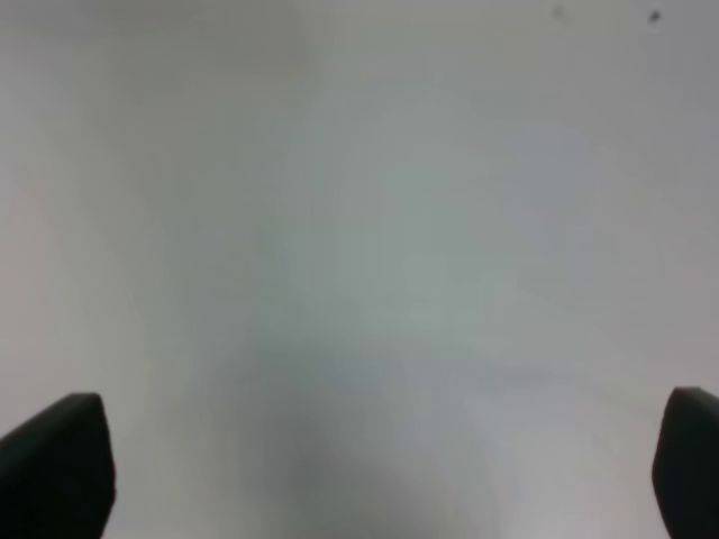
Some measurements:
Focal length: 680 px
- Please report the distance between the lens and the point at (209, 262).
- 30.4 centimeters.
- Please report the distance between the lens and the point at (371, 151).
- 27.8 centimeters.
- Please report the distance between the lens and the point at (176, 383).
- 31.8 centimeters.
